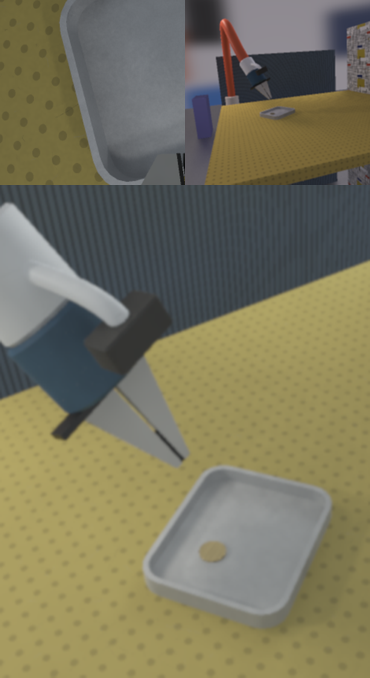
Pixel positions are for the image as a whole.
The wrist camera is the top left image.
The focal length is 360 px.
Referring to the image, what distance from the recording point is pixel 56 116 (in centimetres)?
21.7

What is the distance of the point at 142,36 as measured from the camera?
0.193m

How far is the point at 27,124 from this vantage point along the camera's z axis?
0.227 meters

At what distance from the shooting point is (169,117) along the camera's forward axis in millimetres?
181

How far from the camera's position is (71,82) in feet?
0.705

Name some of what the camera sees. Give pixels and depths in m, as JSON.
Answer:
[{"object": "tray", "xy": [181, 41], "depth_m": 0.182}]

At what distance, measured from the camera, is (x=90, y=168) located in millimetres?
204
